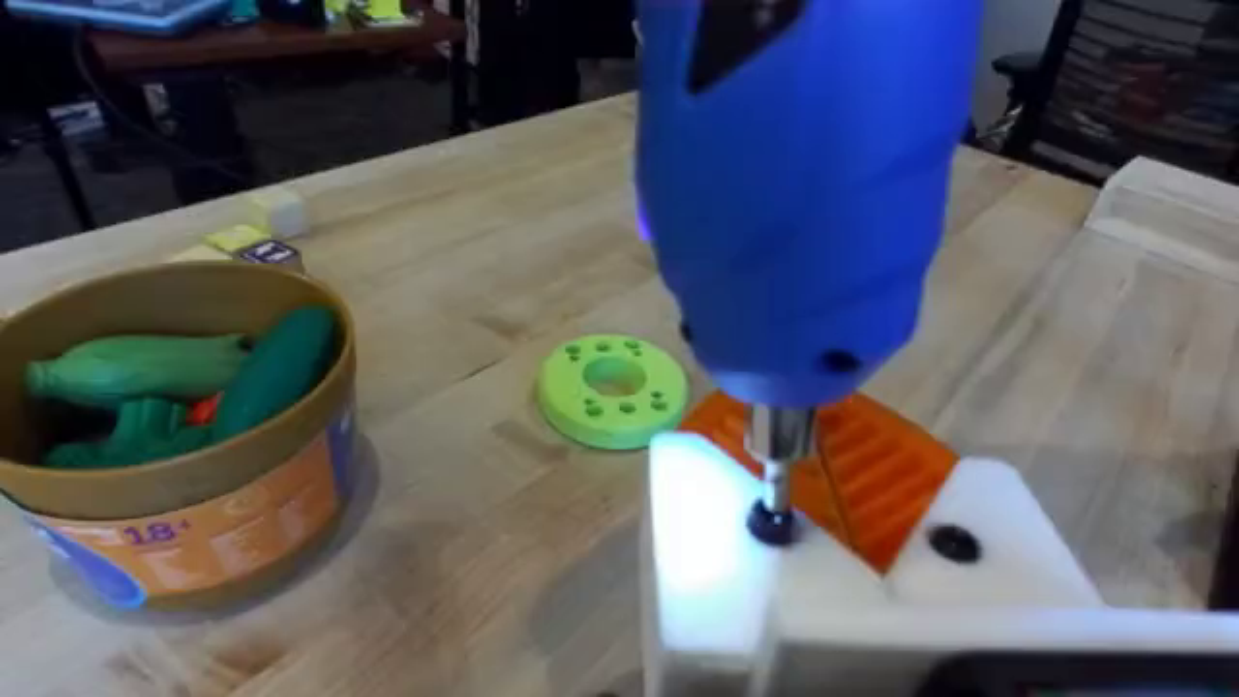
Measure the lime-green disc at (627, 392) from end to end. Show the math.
Real span ~ 8.8 cm
Endpoints: (537, 392), (688, 392)
Apparent span = 688 - 537 = 151 px
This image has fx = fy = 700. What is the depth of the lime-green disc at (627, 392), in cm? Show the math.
Depth = focal length * real span / apparent span = 700 * 8.8 / 151 = 40.8 cm
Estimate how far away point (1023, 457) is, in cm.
42.8
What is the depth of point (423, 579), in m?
0.317
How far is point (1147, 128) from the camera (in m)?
1.513
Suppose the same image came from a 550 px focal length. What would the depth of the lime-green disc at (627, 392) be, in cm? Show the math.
Depth = focal length * real span / apparent span = 550 * 8.8 / 151 = 32.1 cm
